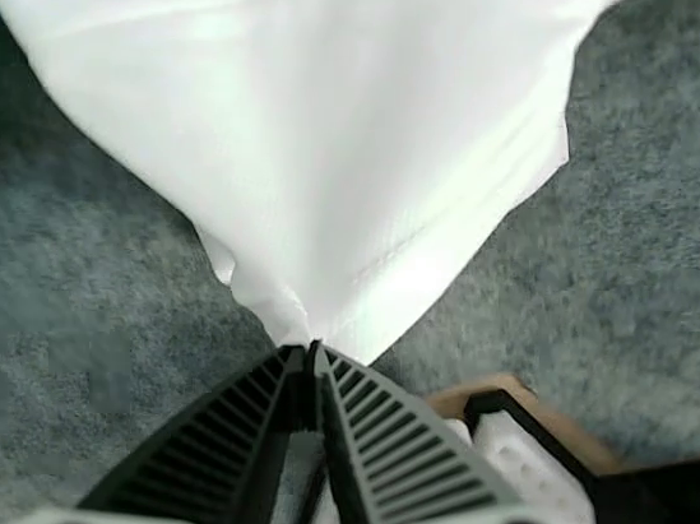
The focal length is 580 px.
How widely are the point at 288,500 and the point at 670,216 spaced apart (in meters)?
0.179

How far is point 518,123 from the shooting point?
164mm

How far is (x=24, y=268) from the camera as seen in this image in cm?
19.3

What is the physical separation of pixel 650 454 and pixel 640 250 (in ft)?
0.292

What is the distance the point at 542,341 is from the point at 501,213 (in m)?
0.053

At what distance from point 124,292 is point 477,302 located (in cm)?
12.0

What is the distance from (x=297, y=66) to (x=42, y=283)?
0.115 metres

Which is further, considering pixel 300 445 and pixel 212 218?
pixel 300 445

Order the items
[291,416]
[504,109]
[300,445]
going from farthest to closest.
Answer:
1. [300,445]
2. [504,109]
3. [291,416]

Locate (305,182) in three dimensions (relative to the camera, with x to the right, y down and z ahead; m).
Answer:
(-0.013, -0.023, 0.170)

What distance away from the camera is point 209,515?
0.080 meters

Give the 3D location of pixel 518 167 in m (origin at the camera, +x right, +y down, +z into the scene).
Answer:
(0.049, -0.027, 0.172)

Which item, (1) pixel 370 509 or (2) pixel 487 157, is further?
(2) pixel 487 157

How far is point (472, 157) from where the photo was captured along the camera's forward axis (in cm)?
16.5

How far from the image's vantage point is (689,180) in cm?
18.4

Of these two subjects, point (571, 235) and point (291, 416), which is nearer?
point (291, 416)

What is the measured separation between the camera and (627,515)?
22.0 centimetres

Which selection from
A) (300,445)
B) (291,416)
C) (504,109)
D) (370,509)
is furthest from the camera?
(300,445)

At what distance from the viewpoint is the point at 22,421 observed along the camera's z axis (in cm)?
21.9

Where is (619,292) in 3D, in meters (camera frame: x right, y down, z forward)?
(0.090, 0.010, 0.199)

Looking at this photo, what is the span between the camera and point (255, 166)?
16.8cm

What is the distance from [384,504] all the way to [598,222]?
0.448 feet

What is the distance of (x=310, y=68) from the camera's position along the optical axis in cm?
16.3
